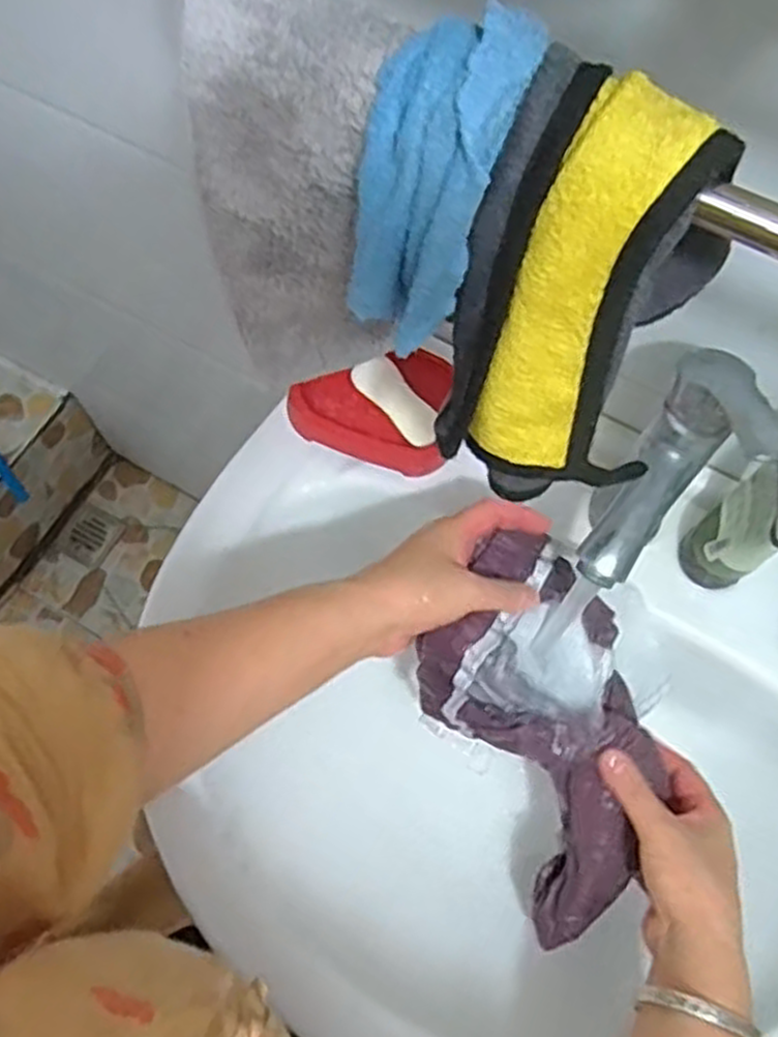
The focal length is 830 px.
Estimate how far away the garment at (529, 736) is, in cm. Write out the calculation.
Endpoints: (469, 561), (631, 880)
Physical span ≈ 22.8 cm
Span in pixels = √((631 − 469)² + (880 − 561)²) = 358 px
Depth = focal length × physical span / span in pixels = 830 × 22.8 / 358 = 52.9 cm
